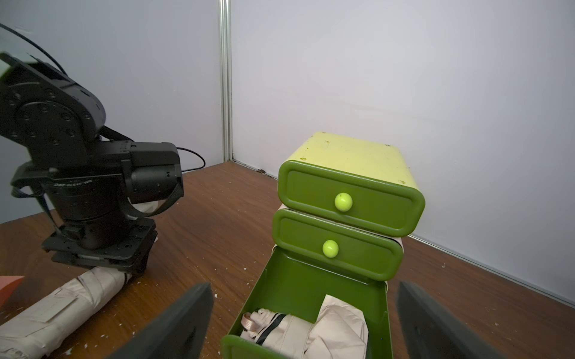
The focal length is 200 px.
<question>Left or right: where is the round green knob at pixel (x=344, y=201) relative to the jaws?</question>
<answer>Right</answer>
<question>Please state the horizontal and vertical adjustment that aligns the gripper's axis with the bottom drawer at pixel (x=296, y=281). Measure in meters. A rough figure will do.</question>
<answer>Right by 0.01 m / down by 0.24 m</answer>
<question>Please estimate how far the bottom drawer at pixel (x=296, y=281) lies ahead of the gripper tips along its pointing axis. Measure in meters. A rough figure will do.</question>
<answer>0.20 m</answer>
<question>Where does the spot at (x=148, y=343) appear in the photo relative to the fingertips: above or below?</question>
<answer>Below</answer>
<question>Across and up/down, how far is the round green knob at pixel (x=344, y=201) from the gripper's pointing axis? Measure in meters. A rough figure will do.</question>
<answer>Right by 0.07 m / down by 0.06 m</answer>
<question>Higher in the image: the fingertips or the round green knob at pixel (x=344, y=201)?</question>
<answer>The round green knob at pixel (x=344, y=201)</answer>
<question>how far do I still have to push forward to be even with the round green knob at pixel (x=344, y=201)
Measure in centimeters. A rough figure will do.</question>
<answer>17 cm</answer>
